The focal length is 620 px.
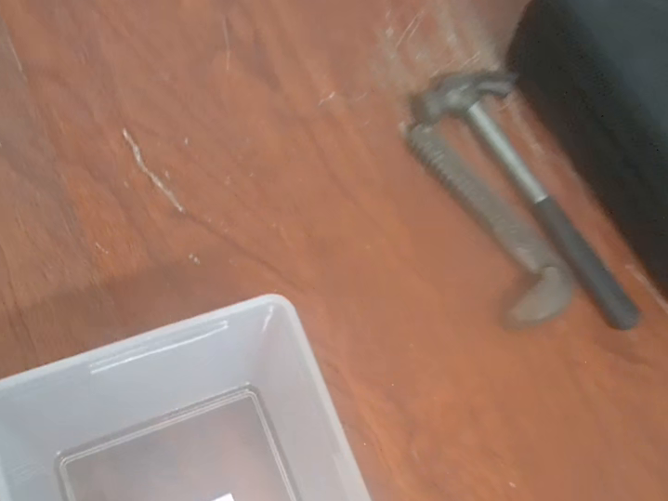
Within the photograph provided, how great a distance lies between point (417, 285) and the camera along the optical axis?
1.102 feet

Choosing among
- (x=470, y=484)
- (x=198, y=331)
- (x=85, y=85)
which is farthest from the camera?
(x=85, y=85)

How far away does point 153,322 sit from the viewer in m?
0.300

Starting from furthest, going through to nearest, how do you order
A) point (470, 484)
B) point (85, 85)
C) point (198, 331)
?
1. point (85, 85)
2. point (470, 484)
3. point (198, 331)

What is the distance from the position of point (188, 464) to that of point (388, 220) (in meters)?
0.163

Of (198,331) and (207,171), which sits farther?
(207,171)

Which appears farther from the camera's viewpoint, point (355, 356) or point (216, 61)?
point (216, 61)

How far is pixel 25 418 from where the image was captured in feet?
0.722

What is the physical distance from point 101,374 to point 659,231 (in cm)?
30.0

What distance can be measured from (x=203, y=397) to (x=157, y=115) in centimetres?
15.6

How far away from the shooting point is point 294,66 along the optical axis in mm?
394

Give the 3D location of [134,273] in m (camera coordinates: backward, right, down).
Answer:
(-0.309, -0.098, 0.013)

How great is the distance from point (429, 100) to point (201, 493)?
244mm

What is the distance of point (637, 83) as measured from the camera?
344 mm

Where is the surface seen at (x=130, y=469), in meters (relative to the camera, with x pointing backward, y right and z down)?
(-0.262, -0.089, 0.091)

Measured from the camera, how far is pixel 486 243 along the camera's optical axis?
0.355 metres

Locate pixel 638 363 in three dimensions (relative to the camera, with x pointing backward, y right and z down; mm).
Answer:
(-338, 169, 60)

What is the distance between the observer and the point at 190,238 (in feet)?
1.065

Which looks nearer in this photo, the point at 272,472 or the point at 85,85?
the point at 272,472

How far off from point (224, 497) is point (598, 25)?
11.81 inches

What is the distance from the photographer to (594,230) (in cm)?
37.7

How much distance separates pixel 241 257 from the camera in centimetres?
32.5

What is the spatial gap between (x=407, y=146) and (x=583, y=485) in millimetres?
201
